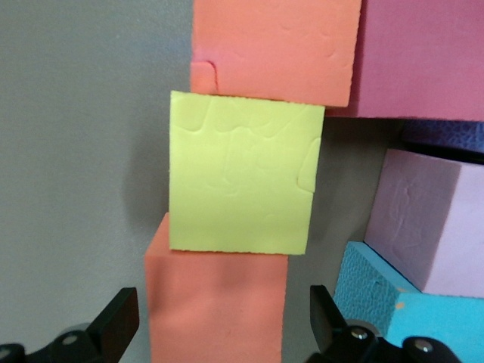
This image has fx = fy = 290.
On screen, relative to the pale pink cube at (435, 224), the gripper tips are lower.
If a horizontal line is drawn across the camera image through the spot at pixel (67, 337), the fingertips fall above it.
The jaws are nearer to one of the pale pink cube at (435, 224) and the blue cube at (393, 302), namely the blue cube.
